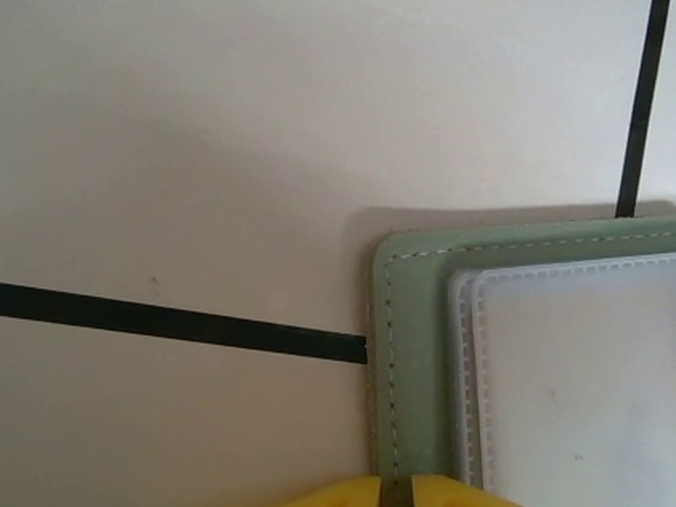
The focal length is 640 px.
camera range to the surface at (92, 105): 8.2 cm
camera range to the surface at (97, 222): 8.3 cm
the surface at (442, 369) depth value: 9.3 cm
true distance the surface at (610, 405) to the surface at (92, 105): 8.9 cm
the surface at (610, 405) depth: 10.0 cm
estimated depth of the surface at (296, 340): 9.0 cm
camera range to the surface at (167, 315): 8.5 cm
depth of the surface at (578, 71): 10.2 cm
